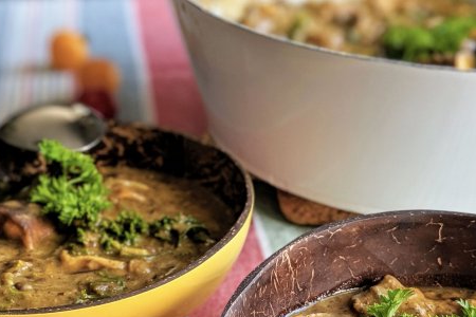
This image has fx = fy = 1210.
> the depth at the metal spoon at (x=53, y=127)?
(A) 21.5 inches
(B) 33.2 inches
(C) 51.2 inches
A
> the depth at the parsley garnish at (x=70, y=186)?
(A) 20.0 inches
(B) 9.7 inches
A
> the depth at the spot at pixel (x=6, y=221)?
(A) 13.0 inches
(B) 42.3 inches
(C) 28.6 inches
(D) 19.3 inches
D
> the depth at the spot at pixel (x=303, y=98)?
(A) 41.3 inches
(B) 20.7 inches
B
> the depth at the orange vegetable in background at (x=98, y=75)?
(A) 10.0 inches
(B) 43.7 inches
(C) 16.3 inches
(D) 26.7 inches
D
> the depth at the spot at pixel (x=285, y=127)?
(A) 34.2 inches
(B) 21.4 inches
B
